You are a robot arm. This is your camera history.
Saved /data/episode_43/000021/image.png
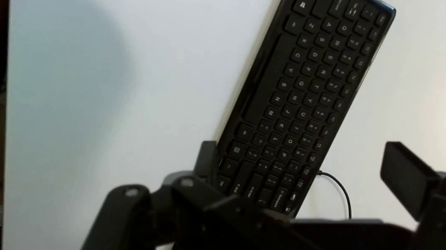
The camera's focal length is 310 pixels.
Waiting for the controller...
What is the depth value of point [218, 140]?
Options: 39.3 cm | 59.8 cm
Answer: 39.3 cm
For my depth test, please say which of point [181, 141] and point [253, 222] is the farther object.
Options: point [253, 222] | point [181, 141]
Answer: point [181, 141]
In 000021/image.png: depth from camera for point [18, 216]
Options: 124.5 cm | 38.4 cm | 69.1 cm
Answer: 38.4 cm
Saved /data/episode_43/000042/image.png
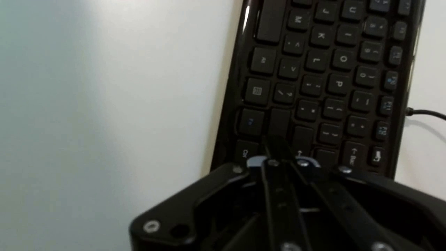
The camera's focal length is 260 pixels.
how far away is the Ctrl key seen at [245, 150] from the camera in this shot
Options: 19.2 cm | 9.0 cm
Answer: 19.2 cm
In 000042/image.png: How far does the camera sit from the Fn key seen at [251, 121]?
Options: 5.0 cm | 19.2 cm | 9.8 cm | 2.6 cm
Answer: 19.2 cm
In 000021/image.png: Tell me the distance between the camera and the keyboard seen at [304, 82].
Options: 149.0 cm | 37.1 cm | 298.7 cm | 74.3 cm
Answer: 37.1 cm
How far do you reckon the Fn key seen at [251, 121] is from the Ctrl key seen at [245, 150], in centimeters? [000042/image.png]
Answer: 2.1 cm.
